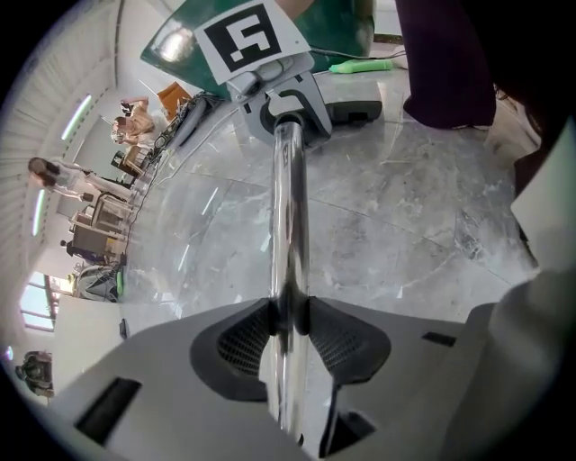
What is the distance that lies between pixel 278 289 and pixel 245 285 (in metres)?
0.120

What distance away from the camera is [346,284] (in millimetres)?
148

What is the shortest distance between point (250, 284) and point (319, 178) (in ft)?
0.653

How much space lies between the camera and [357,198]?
172 mm

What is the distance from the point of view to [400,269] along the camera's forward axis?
0.126 meters

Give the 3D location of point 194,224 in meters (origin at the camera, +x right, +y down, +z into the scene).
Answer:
(-0.241, -0.022, 0.321)

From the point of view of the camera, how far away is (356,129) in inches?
8.14

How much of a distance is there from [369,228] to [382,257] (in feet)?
0.130

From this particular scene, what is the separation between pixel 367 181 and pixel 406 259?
117 millimetres

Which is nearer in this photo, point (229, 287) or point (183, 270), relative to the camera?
point (229, 287)

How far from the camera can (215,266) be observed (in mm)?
243

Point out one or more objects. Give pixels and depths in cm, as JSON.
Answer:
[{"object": "wand", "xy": [291, 198], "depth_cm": 11.7}]

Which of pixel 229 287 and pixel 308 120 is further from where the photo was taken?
pixel 229 287

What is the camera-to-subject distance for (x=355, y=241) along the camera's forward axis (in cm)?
15.8

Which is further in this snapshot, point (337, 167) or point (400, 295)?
point (337, 167)

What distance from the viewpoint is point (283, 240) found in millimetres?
110

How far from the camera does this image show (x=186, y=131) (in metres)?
0.606

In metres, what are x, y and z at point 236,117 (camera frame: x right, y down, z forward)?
(-0.216, -0.499, 0.466)
